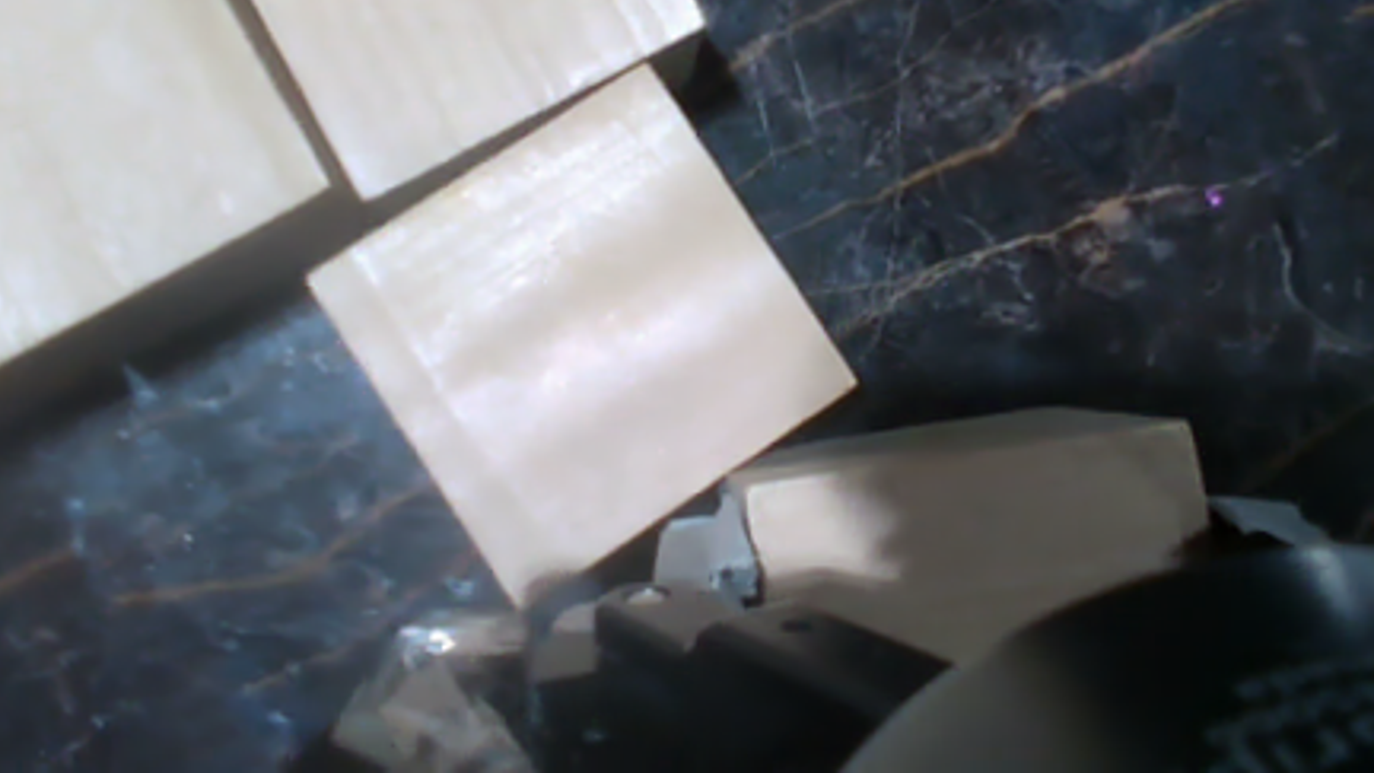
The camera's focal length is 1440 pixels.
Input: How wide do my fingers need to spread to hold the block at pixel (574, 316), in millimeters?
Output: 59 millimeters.
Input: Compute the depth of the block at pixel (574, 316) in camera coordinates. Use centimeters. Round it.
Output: 21 centimeters.
